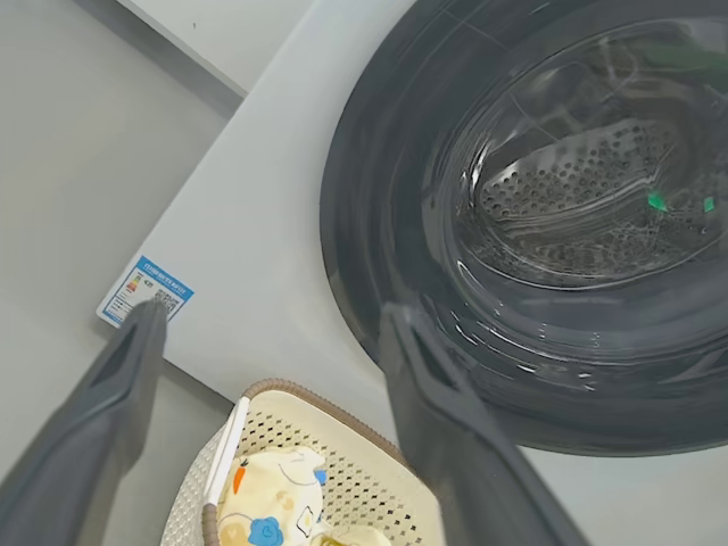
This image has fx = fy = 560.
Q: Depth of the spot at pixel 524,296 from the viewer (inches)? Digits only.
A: 22.8
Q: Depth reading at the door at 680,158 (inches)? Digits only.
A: 19.2
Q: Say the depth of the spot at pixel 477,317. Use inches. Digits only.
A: 21.7
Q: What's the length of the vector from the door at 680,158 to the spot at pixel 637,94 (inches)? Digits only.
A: 2.9
